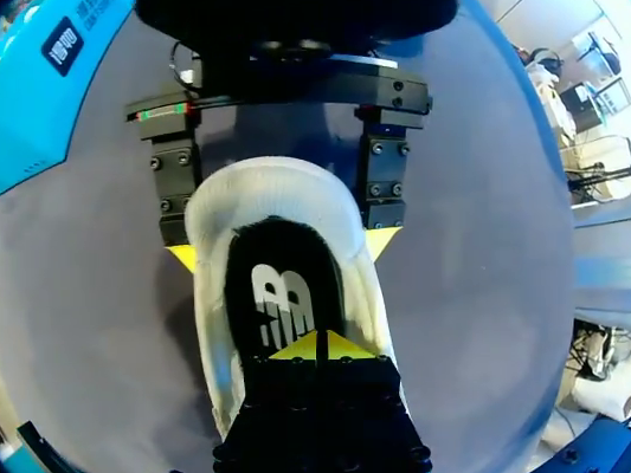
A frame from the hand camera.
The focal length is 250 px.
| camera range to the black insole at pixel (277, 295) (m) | 0.12 |
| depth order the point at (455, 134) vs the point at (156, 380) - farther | point at (455, 134) |
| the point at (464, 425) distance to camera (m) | 0.17 |
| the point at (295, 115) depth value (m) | 0.18 |
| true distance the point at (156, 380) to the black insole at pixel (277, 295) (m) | 0.14 |
